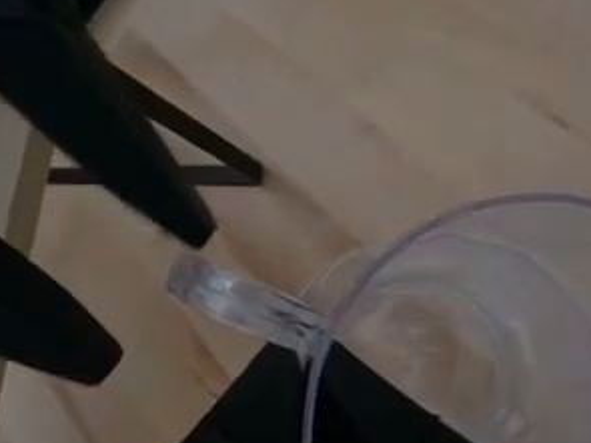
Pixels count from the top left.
In this image, the depth of the spot at pixel (401, 407) is roughly 8 centimetres.
In this image, the depth of the spot at pixel (129, 391) is roughly 34 centimetres.
In this image, the depth of the spot at pixel (91, 49) is roughly 9 centimetres.
In this image, the depth of the spot at pixel (267, 411) is roughly 8 centimetres.
In this image, the depth of the spot at pixel (531, 157) is roughly 28 centimetres.
In this image, the depth of the spot at pixel (549, 105) is roughly 28 centimetres.
